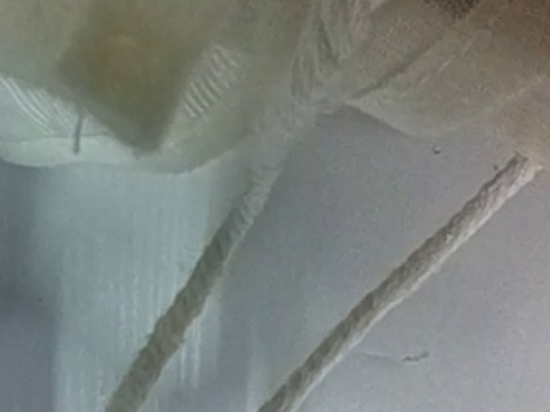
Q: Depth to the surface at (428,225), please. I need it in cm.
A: Roughly 14.5 cm
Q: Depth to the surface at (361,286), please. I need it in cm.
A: Roughly 15.0 cm
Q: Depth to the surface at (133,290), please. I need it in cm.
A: Roughly 16.4 cm
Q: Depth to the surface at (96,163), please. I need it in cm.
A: Roughly 16.5 cm
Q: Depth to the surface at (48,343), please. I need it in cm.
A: Roughly 17.2 cm
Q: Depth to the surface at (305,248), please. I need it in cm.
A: Roughly 15.2 cm
